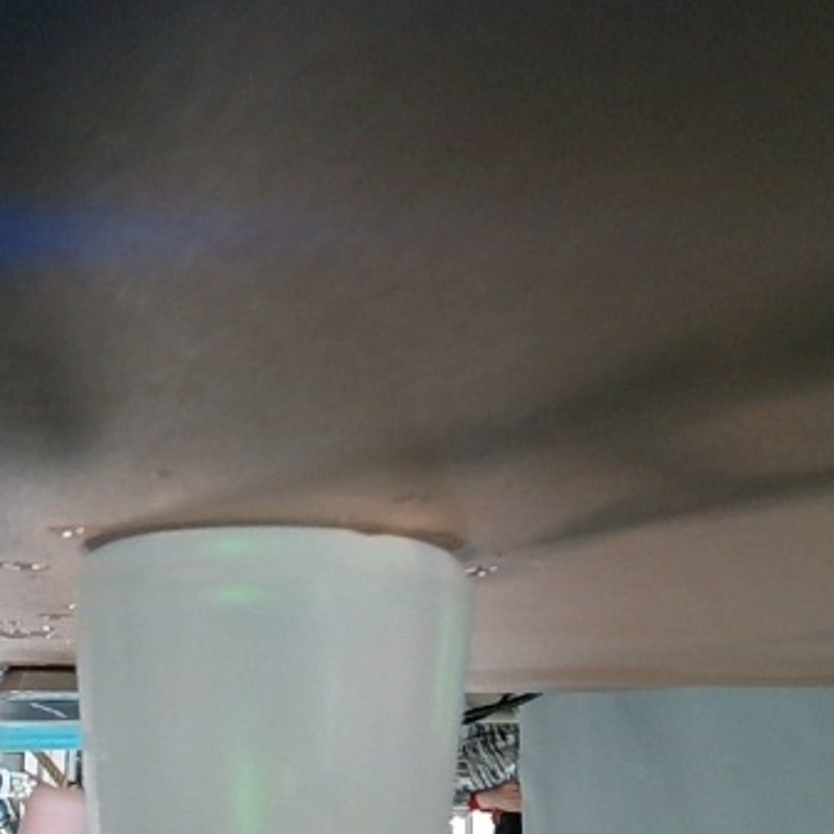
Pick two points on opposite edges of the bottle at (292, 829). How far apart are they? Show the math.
True span ≈ 6.0 cm
Endpoints: (92, 829), (444, 829)
Span in the image = 444 - 92 = 352 px
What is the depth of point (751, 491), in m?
0.125
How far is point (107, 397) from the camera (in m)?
0.091
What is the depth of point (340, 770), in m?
0.146
